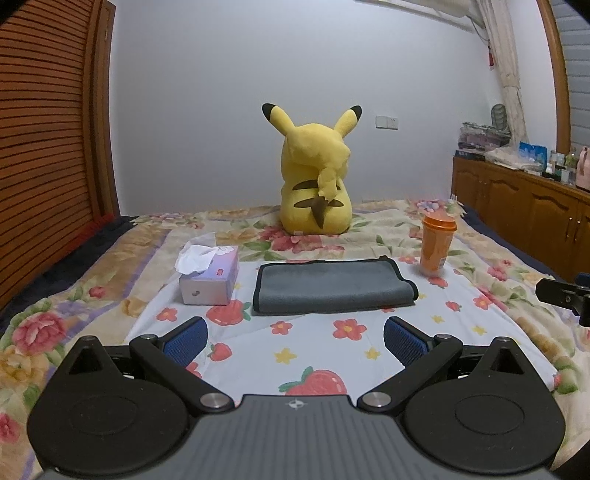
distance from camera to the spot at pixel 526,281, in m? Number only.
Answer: 0.569
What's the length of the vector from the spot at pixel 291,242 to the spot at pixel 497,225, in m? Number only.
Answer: 1.439
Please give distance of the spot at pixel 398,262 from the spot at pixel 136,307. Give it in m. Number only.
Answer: 0.618
